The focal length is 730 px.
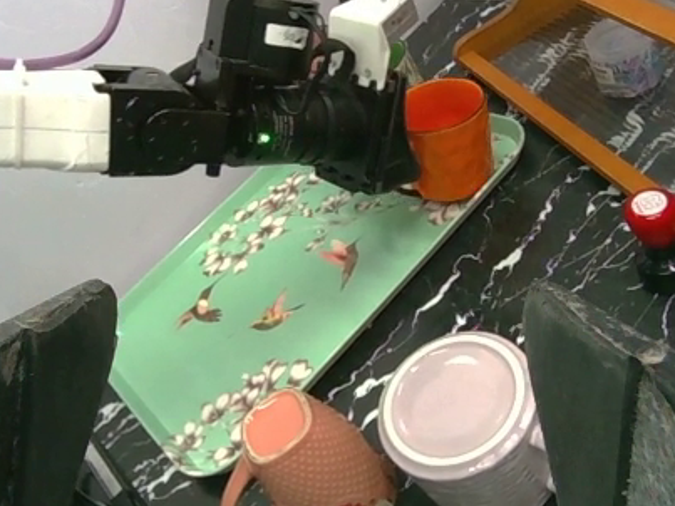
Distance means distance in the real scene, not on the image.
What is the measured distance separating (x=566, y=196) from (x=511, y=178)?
0.216 feet

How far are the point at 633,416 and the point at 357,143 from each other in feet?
1.537

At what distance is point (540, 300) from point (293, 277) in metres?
0.591

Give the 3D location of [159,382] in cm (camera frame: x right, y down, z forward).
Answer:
(-17.1, 12.4, 71.2)

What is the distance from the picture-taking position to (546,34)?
81.5 cm

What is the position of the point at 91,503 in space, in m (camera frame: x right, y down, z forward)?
(-0.200, 0.203, 0.606)

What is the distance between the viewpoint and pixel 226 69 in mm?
465

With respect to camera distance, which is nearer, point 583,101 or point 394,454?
point 394,454

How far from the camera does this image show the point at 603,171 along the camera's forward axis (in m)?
0.593

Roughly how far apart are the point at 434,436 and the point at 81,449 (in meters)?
0.323

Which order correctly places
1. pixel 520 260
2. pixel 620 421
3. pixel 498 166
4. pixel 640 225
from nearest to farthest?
pixel 620 421 → pixel 640 225 → pixel 520 260 → pixel 498 166

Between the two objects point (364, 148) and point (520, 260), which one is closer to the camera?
point (364, 148)

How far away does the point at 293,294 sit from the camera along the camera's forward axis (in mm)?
708

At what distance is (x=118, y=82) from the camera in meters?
0.448

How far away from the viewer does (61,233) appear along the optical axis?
82.7 cm

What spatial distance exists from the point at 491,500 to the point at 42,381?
36.8 centimetres

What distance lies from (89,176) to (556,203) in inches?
20.19

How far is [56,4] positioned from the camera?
74.7 centimetres

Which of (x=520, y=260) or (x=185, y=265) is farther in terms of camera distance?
(x=185, y=265)

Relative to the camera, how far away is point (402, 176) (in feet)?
2.027

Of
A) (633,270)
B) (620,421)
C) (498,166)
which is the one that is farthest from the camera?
(498,166)

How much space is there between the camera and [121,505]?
634 mm

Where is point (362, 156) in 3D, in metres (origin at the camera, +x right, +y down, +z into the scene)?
(0.020, -0.074, 0.556)
